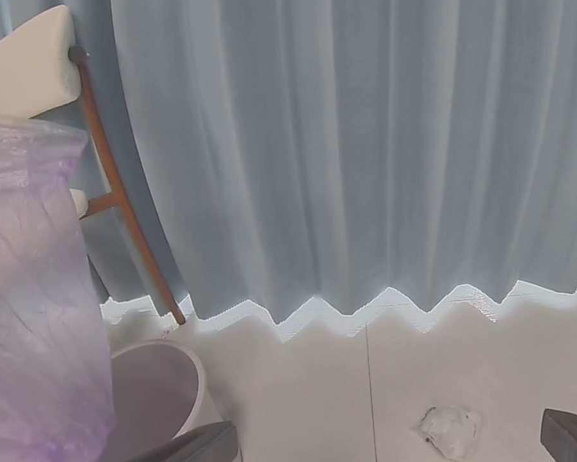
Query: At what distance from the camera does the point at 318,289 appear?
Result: About 0.858 m
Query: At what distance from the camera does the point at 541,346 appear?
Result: About 0.577 m
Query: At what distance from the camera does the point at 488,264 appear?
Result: About 0.700 m
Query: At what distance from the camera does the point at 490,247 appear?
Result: About 0.679 m
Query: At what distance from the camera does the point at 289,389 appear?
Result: About 0.671 m
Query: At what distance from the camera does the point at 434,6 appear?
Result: About 0.474 m
